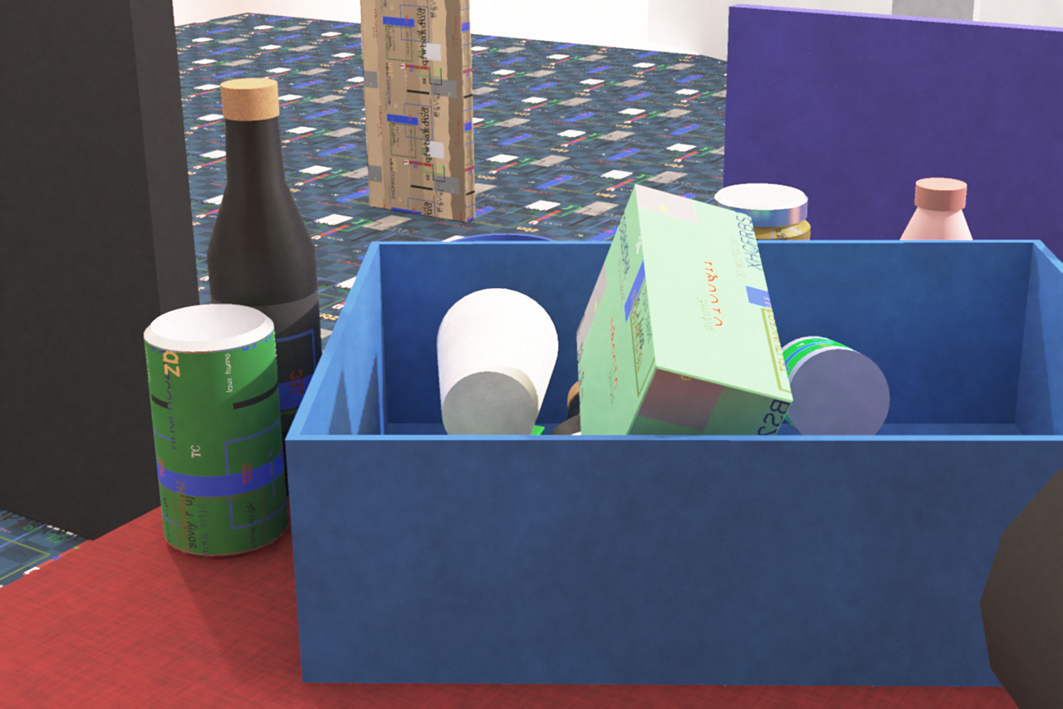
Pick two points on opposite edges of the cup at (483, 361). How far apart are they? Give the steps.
Real size ≈ 6.7 cm
Opposite edges: (438, 361), (554, 361)
Size in the image = 554 - 438 = 116 px
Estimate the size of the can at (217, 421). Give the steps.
Real size ≈ 13.3 cm
Opposite edges: (206, 304), (231, 557)
Size in the image = sqrt((231 - 206)^2 + (557 - 304)^2) = 254 px
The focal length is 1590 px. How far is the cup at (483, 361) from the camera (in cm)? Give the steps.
Depth = focal length * real size / size in the image = 1590 * 6.7 / 116 = 91.8 cm
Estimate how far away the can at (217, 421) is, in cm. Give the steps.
Depth = focal length * real size / size in the image = 1590 * 13.3 / 254 = 83.3 cm
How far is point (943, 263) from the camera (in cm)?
94.8
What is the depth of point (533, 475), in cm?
68.1
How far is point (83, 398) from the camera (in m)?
2.139
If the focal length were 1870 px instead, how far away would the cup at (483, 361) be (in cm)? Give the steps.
Depth = focal length * real size / size in the image = 1870 * 6.7 / 116 = 108.0 cm
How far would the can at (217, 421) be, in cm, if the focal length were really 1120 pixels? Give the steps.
Depth = focal length * real size / size in the image = 1120 * 13.3 / 254 = 58.6 cm
